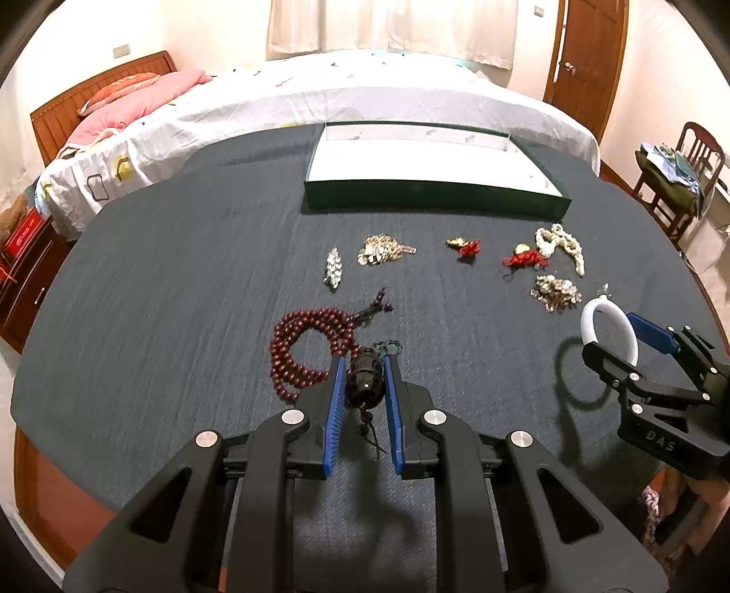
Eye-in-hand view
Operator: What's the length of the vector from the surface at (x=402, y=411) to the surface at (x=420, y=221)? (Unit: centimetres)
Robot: Approx. 23.7 cm.
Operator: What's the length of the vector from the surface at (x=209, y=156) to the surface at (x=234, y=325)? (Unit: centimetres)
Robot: Approx. 44.2 cm.
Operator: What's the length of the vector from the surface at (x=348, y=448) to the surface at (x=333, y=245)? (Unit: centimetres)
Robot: Approx. 17.6 cm.
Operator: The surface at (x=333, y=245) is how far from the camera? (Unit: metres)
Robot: Approx. 0.259 m.
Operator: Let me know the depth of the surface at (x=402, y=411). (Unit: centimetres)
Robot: Approx. 7.9 cm.
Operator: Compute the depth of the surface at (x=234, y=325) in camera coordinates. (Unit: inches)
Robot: Approx. 8.1 in.
